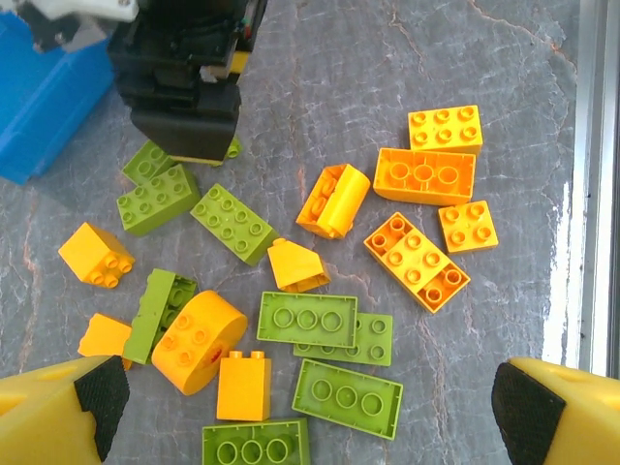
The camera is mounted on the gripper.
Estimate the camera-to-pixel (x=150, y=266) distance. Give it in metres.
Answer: Around 0.311 metres.
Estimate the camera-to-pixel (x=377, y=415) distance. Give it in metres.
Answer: Around 0.225 metres.
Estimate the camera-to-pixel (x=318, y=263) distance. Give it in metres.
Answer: Around 0.244 metres.
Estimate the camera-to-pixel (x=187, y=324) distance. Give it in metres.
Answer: Around 0.241 metres.
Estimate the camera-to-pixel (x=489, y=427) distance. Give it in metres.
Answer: Around 0.221 metres.
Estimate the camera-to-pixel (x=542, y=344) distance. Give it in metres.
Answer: Around 0.229 metres.
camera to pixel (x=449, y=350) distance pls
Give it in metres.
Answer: Around 0.240 metres.
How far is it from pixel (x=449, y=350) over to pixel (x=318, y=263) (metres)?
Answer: Around 0.099 metres.
